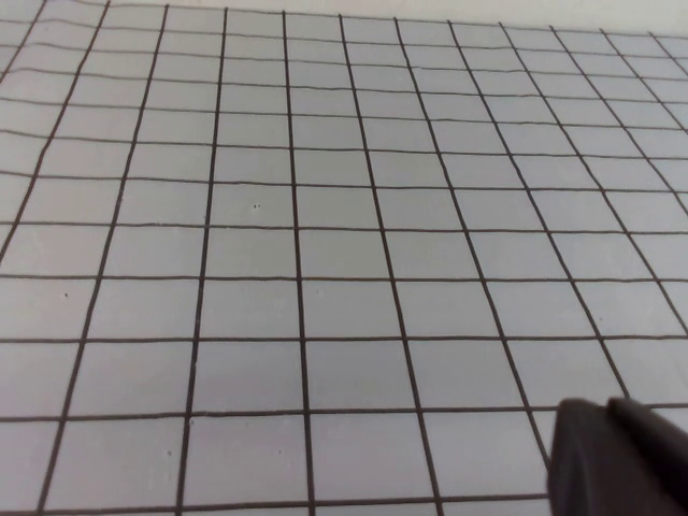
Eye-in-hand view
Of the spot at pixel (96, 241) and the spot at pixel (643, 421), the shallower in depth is the spot at pixel (643, 421).
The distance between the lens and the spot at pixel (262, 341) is 34.9 centimeters.
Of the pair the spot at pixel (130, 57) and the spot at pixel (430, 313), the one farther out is the spot at pixel (130, 57).
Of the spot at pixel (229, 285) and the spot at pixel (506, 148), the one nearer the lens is the spot at pixel (229, 285).
